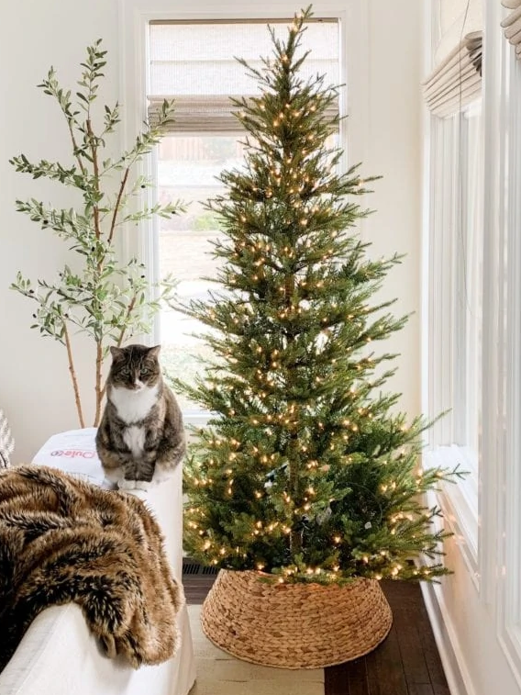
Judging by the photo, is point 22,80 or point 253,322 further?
point 22,80

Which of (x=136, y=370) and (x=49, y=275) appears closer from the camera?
(x=136, y=370)

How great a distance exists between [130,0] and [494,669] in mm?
2881

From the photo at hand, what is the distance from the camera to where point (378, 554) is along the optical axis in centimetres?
247

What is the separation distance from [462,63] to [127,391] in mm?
1381

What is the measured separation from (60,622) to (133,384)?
88cm

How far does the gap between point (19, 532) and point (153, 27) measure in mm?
2618

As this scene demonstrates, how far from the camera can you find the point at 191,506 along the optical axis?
2.60 m

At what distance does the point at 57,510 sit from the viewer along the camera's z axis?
152cm

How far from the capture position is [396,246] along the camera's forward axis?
3360 mm

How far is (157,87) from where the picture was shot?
11.0ft

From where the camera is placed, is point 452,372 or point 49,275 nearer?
point 452,372

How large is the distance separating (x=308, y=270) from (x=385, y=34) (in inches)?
55.4

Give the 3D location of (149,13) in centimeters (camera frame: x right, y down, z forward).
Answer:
(-48, -144, 329)

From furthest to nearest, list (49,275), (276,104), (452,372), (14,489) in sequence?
(49,275) → (452,372) → (276,104) → (14,489)

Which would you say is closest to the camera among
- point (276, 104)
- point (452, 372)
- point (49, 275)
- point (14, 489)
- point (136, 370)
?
point (14, 489)

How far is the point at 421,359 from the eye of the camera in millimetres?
3353

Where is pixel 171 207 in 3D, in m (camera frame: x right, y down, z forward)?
(-0.36, -0.57, 3.13)

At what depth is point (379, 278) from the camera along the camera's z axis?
260cm

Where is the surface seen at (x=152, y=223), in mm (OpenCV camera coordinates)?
(-482, -555, 3443)

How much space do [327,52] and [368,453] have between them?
1.78 meters

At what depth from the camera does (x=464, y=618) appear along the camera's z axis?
92.8 inches

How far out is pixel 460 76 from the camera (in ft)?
7.70
